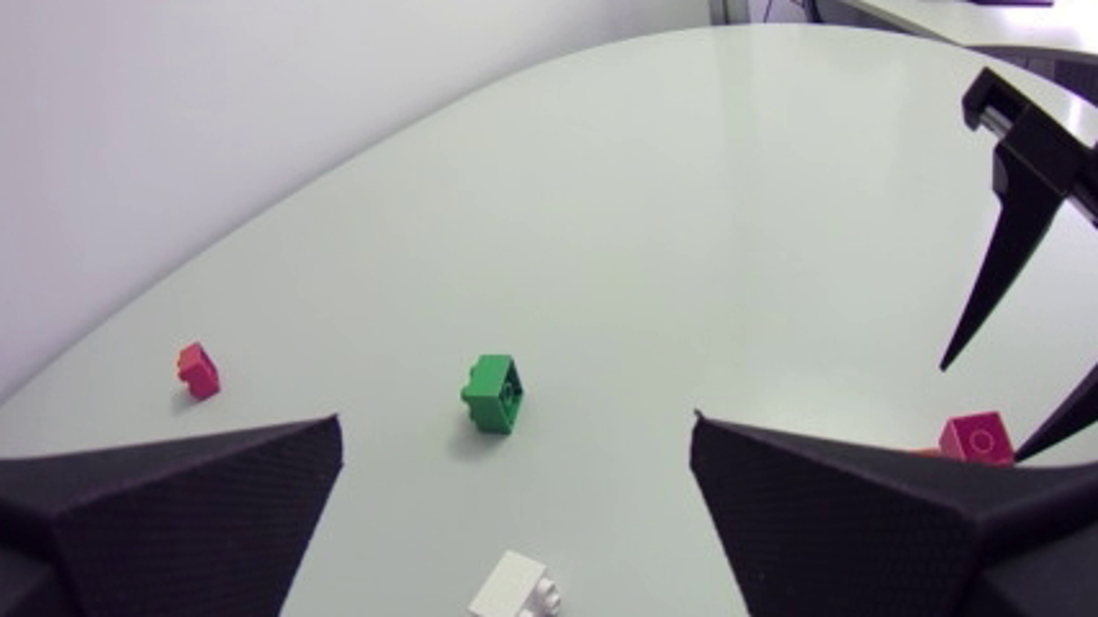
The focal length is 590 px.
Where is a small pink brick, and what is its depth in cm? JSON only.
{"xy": [975, 433], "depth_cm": 20.6}
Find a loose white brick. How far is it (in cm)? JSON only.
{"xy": [518, 602], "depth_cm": 20.3}
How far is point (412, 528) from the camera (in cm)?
27.6
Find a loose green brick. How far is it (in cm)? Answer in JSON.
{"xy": [495, 392], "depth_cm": 30.0}
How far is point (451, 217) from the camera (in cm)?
53.1
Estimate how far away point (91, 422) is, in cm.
40.5
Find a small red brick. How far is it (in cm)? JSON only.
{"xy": [199, 366], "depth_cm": 38.8}
